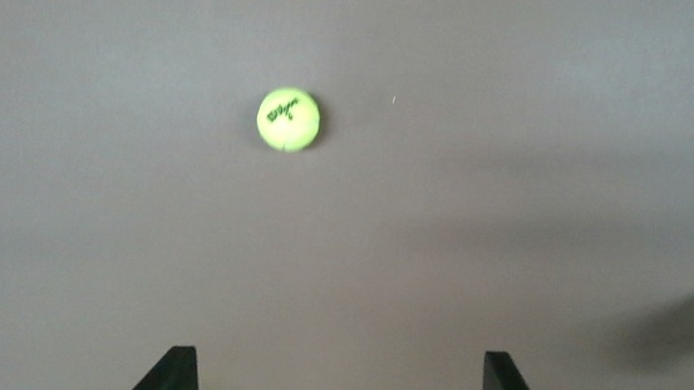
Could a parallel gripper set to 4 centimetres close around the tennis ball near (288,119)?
No.
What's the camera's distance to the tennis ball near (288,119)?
52.2 centimetres from the camera.
